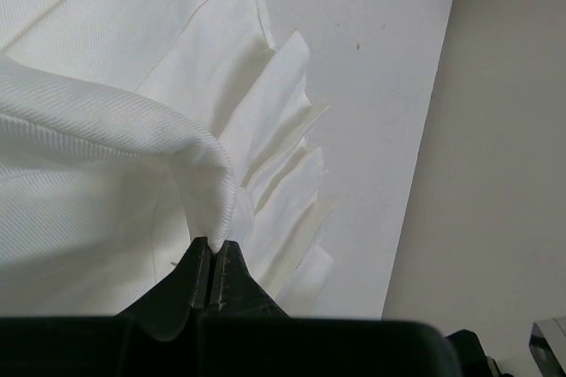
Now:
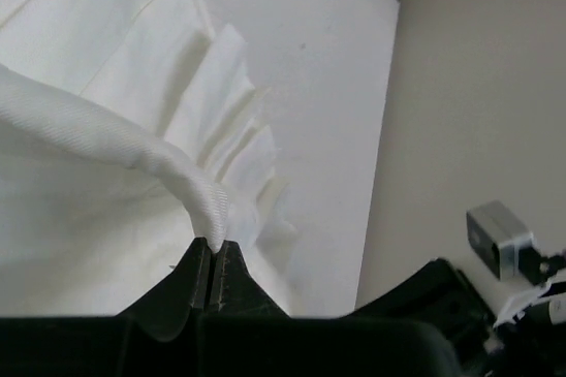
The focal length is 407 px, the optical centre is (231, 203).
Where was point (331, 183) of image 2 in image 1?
[371, 193]
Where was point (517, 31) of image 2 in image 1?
out of view
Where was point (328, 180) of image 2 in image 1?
[370, 190]
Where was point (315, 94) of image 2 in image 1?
[366, 99]
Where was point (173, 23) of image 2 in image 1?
[230, 22]
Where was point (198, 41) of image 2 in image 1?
[257, 48]
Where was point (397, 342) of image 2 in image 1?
on the gripper
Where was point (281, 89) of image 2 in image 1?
[334, 95]
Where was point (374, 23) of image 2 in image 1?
[427, 20]
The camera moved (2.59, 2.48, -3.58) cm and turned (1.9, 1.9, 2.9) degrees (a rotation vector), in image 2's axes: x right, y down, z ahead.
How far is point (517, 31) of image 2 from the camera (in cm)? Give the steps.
In image 1: out of view, so can't triangulate
Depth ≈ 65.5 cm
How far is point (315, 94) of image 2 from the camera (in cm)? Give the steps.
In image 1: (366, 99)
Lens distortion: small
With the camera's turn undone = (366, 99) rotated by (-1.9, -1.9, -2.9) degrees = (345, 108)
Shift in x = 345 - 315 = 30 px
Pixels from centre = 345 - 231 = 114 px
Depth = (focal length * move right - pixels from centre * move ahead) / shift = (407 * 2.59 - 114 * (-3.58)) / 30 = (1054.13 - (-408.12)) / 30 = 1462.25 / 30 = 48.7 cm
